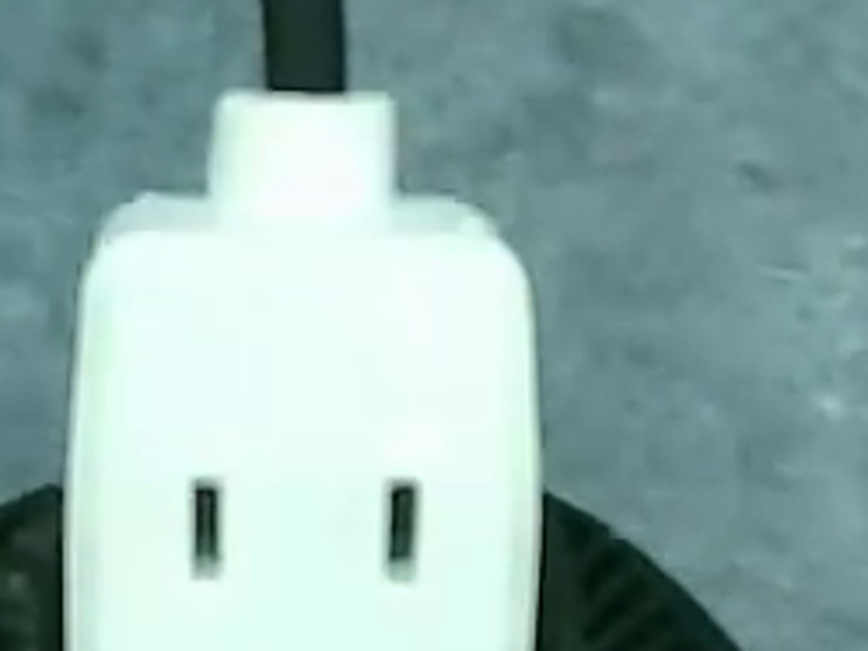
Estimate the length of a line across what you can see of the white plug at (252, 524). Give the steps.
Real size ≈ 3.2 cm
Opposite edges: (66, 520), (535, 532)
Apparent size = √((535 − 66)² + (532 − 520)²) = 469 px
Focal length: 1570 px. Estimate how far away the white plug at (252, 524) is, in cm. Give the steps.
Depth = focal length × real size ÷ apparent size = 1570 × 3.2 ÷ 469 = 10.7 cm
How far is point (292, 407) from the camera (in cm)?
10.4
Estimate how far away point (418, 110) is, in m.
0.15
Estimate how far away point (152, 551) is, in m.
0.11
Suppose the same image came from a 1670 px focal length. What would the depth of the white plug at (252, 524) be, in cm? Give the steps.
Depth = focal length × real size ÷ apparent size = 1670 × 3.2 ÷ 469 = 11.4 cm
